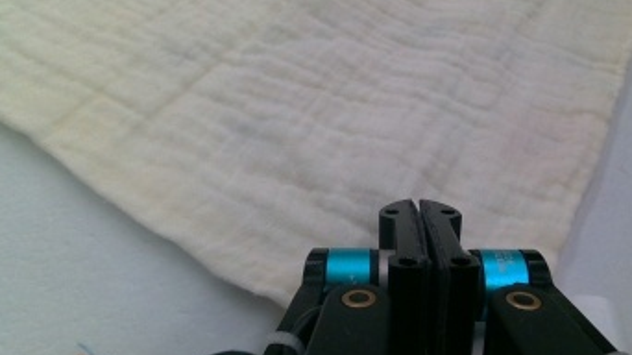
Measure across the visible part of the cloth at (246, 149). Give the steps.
True span ≈ 18.5 cm
Endpoints: (43, 149), (601, 149)
Apparent span = 601 - 43 = 558 px
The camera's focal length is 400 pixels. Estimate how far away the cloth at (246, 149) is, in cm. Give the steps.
Depth = focal length × true span / apparent span = 400 × 18.5 / 558 = 13.3 cm
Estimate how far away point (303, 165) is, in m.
0.128
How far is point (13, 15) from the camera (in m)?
0.154
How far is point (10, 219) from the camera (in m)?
0.113
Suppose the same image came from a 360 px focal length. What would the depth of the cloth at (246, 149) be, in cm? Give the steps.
Depth = focal length × true span / apparent span = 360 × 18.5 / 558 = 11.9 cm
